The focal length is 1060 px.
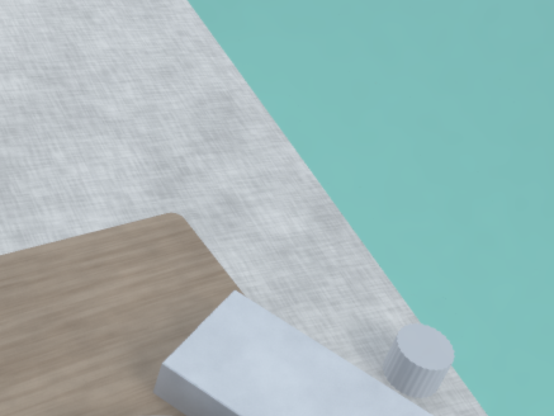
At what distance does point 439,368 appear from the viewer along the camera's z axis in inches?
29.16

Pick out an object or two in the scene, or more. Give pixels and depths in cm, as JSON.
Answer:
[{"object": "cap", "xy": [418, 360], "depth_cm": 74.1}]

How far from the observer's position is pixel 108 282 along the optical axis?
0.757 metres

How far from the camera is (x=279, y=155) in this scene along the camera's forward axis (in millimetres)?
927

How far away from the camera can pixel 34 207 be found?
794mm

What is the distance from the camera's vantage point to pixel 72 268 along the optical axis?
75.7 centimetres

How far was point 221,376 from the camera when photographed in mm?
680

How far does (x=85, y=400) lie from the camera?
67.5cm

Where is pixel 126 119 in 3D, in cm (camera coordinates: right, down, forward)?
(-12.9, -7.5, 90.5)

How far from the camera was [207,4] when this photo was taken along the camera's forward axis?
2696 mm
